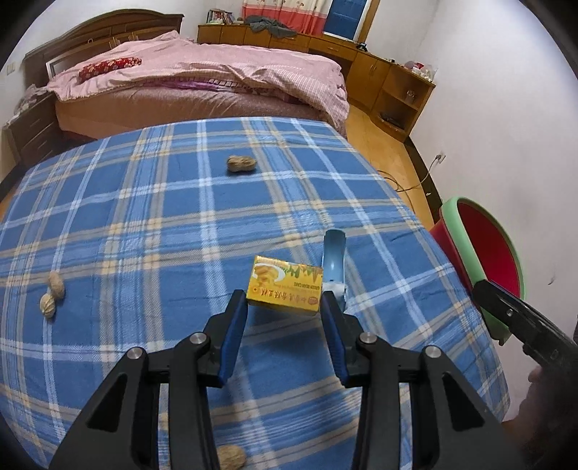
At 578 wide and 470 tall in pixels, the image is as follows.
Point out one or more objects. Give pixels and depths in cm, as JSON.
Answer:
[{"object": "yellow box", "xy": [284, 289], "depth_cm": 11.9}, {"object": "blue checked cloth", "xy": [144, 234], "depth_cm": 15.5}]

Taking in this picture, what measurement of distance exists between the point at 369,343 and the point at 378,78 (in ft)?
9.734

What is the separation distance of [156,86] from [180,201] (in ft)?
2.941

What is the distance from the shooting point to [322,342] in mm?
136

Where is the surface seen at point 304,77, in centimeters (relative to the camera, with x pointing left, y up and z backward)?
(-6.4, 56.3, -62.6)

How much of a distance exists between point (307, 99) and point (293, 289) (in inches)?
27.69

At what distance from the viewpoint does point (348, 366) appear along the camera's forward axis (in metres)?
0.066

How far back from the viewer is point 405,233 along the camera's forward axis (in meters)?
0.221

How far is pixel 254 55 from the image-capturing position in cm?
112.9

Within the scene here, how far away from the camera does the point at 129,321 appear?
0.372 feet

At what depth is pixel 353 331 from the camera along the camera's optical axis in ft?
0.273

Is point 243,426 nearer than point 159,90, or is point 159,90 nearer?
point 243,426

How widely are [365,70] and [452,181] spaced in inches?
75.65

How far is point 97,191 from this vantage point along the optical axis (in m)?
0.168

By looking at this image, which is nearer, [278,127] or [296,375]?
[296,375]

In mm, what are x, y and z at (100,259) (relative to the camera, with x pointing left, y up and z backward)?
(148, -16, -131)

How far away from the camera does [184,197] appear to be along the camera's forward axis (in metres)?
0.188

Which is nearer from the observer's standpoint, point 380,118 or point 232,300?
point 232,300
